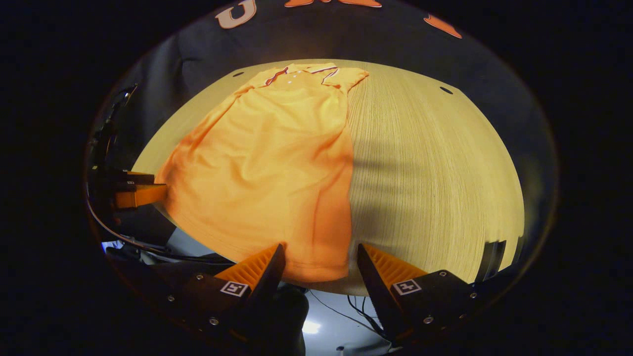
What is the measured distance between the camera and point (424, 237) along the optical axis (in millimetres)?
127

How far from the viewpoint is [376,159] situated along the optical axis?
0.593 ft

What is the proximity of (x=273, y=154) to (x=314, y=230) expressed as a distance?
116mm

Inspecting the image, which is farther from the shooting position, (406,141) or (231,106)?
(231,106)

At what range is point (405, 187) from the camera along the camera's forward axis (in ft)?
0.518

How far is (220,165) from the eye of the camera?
7.44 inches

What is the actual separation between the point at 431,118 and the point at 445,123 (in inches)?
1.42

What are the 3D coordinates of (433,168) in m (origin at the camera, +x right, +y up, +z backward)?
(0.154, 0.021, -0.167)

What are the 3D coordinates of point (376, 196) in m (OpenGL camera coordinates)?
(0.061, -0.016, -0.156)

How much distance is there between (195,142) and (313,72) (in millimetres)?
362

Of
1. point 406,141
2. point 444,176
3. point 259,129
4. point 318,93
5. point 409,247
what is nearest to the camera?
point 409,247

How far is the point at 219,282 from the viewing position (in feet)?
0.199

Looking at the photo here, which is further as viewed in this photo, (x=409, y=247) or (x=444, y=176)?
(x=444, y=176)

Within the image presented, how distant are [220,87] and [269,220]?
593mm

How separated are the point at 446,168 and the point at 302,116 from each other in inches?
9.10

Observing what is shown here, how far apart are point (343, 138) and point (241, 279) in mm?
201

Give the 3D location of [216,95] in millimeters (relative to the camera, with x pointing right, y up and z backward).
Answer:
(-324, 319, -358)

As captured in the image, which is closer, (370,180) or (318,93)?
(370,180)

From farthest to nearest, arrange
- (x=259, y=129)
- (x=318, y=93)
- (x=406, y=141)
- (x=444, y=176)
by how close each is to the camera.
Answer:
(x=318, y=93) → (x=259, y=129) → (x=406, y=141) → (x=444, y=176)

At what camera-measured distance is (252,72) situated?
43.6 centimetres

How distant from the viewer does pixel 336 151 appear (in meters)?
0.186

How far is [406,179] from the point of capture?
16.3 cm

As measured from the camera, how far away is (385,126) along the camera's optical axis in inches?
8.34
